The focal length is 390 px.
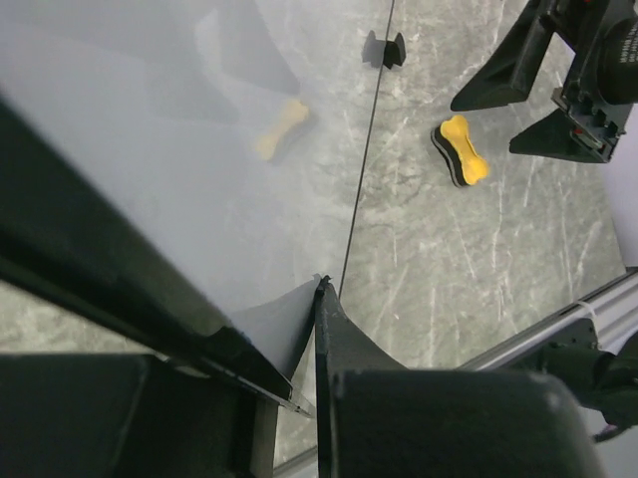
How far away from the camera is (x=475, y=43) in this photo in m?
0.48

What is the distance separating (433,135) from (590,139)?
0.15 m

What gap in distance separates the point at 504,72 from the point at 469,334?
0.26m

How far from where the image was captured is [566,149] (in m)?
0.34

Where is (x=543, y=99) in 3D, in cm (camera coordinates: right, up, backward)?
(31.2, 19.7, -53.3)

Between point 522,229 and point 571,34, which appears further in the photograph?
point 522,229

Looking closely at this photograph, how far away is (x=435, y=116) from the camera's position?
43.2cm

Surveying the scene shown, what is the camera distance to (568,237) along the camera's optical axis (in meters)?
0.52

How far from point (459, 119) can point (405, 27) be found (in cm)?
11.9

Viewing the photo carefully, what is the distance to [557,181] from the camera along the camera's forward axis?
523 millimetres

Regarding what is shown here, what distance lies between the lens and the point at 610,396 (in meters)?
0.36

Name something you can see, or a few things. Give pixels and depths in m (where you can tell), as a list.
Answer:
- whiteboard [179,129]
- yellow bone-shaped eraser [461,149]: 0.415 m

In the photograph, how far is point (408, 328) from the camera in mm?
380

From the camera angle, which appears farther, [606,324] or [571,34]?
[606,324]

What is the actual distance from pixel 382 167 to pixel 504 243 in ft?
0.61

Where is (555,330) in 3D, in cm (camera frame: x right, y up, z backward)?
(29.1, -10.8, -47.2)

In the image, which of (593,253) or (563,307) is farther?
(593,253)

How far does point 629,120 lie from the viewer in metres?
0.57
